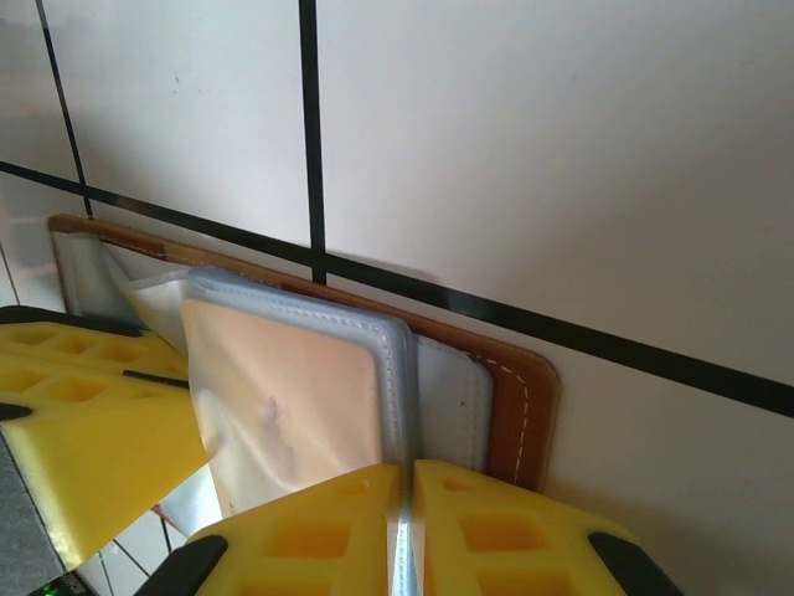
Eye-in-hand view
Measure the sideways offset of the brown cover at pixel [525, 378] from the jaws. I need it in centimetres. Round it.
Roughly 2 cm to the right for the brown cover at pixel [525, 378].
